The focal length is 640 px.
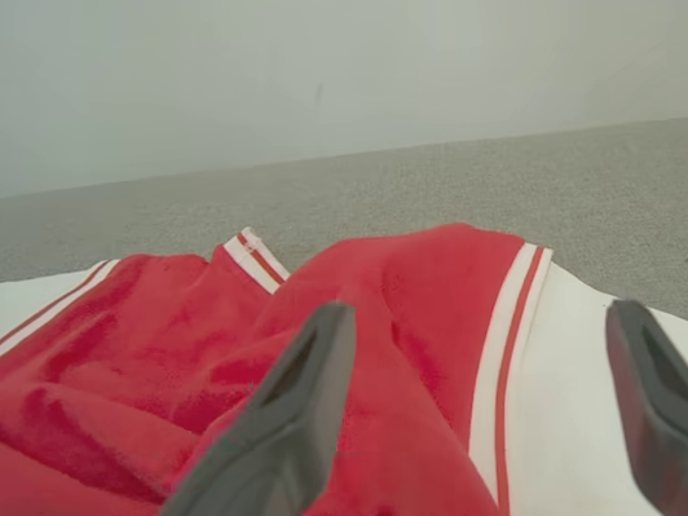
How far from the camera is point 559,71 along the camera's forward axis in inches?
22.26

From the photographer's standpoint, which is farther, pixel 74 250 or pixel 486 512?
pixel 74 250

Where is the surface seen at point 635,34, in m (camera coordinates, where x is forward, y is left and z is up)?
(0.536, -0.261, 0.205)

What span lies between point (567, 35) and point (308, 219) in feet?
1.064

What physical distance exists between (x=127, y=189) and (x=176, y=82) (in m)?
0.185

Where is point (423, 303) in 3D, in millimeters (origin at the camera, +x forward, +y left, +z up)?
(261, -32, -19)

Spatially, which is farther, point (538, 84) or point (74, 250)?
point (538, 84)

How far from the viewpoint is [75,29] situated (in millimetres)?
612

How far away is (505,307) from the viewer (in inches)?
10.38

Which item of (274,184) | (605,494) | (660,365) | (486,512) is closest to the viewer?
(660,365)

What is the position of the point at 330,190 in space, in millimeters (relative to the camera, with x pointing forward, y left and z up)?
(421, 7, 43)

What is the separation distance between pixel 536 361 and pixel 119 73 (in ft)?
1.675

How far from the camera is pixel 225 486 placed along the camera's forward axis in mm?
80

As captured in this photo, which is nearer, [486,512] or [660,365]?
[660,365]

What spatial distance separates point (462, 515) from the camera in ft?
0.555

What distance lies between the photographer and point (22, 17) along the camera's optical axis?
0.613 meters

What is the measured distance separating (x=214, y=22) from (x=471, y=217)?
1.148 feet

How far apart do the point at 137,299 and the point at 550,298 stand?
193mm

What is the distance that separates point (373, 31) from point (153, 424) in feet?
1.515

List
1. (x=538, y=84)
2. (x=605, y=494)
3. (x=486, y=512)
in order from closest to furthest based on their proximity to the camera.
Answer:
1. (x=486, y=512)
2. (x=605, y=494)
3. (x=538, y=84)

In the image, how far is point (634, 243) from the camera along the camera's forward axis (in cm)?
30.3

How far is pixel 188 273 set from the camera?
0.342m

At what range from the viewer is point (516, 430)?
22.8cm
